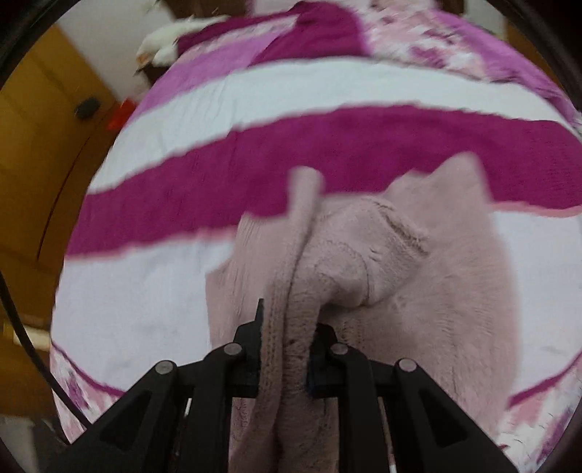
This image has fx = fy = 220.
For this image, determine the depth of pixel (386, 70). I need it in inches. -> 11.0 in
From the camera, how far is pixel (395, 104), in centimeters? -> 24.3 cm
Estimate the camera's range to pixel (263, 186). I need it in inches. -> 9.8 in
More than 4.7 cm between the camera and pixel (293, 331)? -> yes
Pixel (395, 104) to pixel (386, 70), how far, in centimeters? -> 13.0 cm
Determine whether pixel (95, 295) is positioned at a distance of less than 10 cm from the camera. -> no
